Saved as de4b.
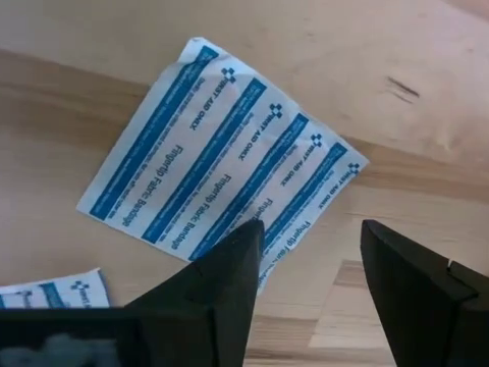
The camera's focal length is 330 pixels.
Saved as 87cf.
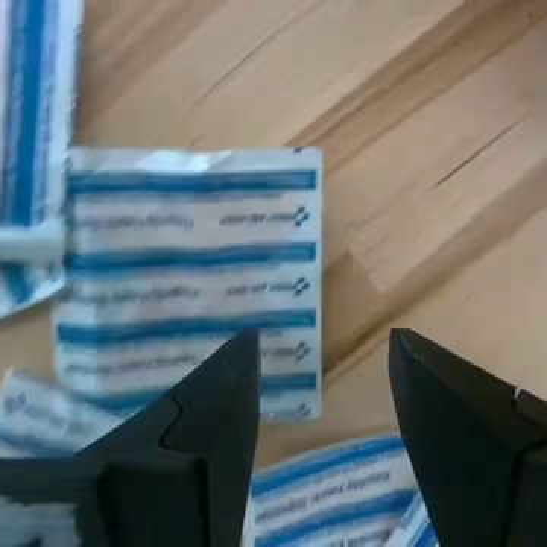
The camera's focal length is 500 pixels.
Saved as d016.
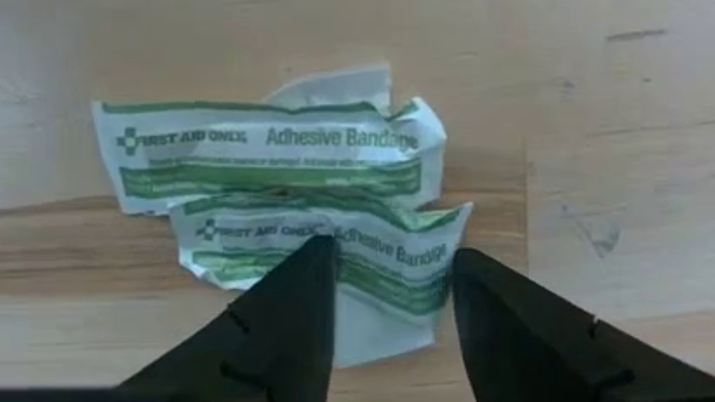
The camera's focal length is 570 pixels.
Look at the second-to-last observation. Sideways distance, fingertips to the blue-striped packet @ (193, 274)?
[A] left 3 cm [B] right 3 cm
[A] left 3 cm
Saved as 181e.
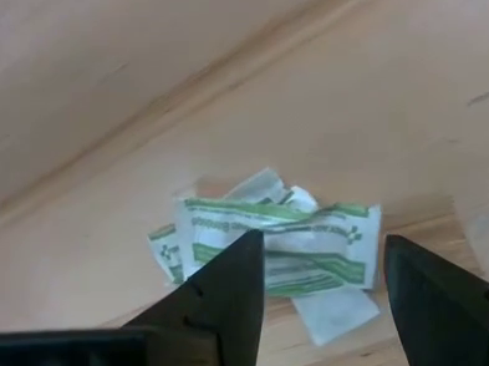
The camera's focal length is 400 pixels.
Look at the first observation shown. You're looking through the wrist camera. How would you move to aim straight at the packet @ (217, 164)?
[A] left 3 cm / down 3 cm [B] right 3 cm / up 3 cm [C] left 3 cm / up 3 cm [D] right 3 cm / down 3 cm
[C] left 3 cm / up 3 cm
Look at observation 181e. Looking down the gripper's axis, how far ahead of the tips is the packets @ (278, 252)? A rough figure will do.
1 cm
